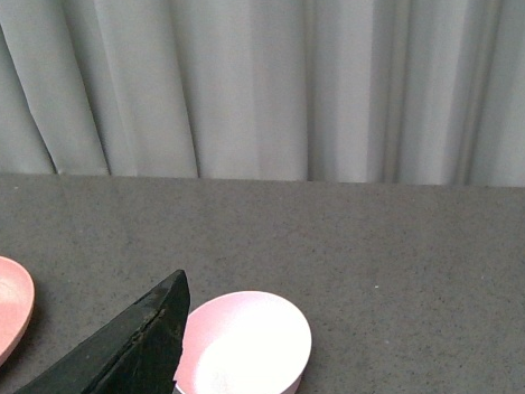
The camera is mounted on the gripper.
what is distance of the bowl at column 243, row 356 to the camera
No need to be exact. Tell me briefly.
Answer: Its depth is about 42 cm.
The bowl at column 243, row 356 sits on which side of the fingers, left or right? Tell me briefly.
Answer: Hmm, left.
